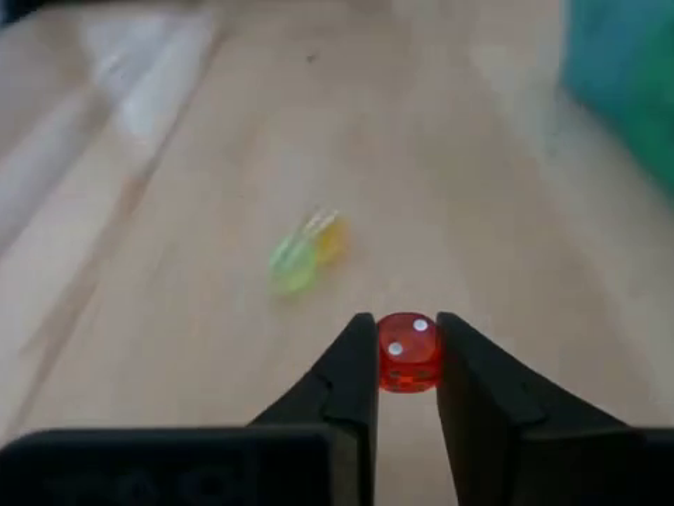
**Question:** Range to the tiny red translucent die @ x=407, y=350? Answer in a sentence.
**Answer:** It's roughly 9.0 centimetres from the lens.

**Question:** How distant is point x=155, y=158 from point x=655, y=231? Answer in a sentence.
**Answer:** My estimate is 24.2 centimetres.

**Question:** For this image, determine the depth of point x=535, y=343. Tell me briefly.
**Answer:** 14.5 centimetres or so.

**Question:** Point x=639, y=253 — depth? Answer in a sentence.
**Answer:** I'd estimate 16.9 centimetres.

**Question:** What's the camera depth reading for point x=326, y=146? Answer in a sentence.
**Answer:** Its depth is about 24.5 centimetres.

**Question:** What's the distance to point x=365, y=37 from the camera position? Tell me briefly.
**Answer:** About 36.8 centimetres from the camera.

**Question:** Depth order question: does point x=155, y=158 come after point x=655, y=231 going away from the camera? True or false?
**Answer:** True

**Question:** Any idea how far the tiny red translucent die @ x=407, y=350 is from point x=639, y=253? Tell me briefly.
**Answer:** Just about 13.1 centimetres.

